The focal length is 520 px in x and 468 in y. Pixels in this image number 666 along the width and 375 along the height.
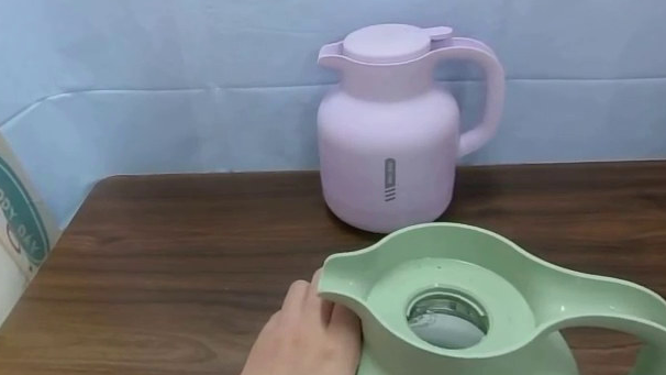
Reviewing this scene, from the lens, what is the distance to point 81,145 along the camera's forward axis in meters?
0.73

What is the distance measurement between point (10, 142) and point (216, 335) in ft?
1.35

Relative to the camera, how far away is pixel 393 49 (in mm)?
537

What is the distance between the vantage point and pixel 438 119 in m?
0.56

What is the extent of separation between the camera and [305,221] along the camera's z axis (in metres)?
0.69

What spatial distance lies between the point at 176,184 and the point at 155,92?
15.9 centimetres

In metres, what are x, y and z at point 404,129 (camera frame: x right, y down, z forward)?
(0.072, -0.066, 0.547)

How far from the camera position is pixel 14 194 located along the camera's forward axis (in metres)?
0.76

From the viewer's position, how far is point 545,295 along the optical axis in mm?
311

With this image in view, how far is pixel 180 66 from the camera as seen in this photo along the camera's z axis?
651 mm

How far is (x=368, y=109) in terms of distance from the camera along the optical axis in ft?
1.79

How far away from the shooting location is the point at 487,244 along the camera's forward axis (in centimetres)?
31.8

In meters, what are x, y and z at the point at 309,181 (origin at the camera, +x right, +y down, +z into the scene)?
(-0.034, -0.010, 0.755)

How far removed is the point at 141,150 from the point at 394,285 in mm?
559

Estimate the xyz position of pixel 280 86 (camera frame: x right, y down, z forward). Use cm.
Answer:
(-6.9, -14.6, 67.7)

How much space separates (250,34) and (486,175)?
375mm

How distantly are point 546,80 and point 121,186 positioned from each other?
604 mm
